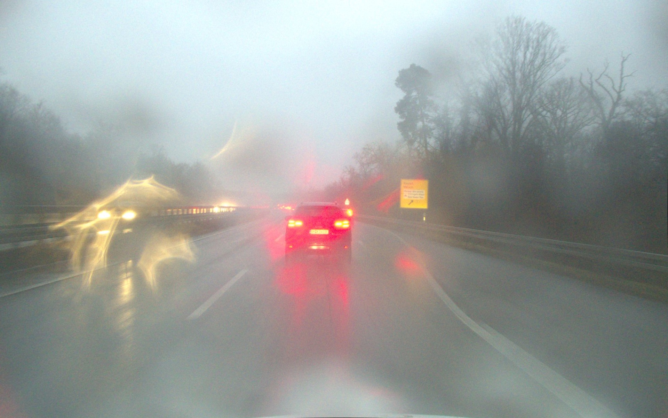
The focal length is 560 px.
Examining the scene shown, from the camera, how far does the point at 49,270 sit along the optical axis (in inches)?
508

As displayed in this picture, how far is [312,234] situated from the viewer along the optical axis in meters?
14.1

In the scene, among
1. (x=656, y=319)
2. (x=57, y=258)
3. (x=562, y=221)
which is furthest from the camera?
(x=562, y=221)

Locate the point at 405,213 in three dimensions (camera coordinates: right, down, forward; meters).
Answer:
(5.30, 0.58, 45.30)

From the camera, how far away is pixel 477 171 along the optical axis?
146 feet

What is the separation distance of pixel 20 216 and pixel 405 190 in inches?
1337

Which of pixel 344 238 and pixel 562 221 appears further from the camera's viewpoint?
pixel 562 221

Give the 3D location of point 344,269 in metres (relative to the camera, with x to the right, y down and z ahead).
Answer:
(0.12, 1.52, 14.13)

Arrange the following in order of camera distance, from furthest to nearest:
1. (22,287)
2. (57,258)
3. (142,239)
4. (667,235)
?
1. (667,235)
2. (142,239)
3. (57,258)
4. (22,287)

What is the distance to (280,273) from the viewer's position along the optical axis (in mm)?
14083

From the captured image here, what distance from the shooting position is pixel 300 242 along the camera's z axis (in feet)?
46.4

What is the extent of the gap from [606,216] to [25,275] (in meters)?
20.2

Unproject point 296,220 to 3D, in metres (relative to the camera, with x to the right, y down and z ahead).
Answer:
(-1.07, 0.35, 14.07)

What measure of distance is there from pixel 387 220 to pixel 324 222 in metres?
31.6

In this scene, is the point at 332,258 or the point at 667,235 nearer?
the point at 332,258

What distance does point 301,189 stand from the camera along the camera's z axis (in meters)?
14.0

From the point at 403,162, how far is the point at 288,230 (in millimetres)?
32019

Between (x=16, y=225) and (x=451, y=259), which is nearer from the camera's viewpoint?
(x=16, y=225)

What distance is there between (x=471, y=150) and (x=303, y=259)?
108 feet

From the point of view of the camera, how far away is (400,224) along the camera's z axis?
45.2 metres

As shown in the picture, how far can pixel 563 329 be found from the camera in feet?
23.3

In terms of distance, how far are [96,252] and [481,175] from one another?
33550 mm

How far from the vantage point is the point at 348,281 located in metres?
14.0
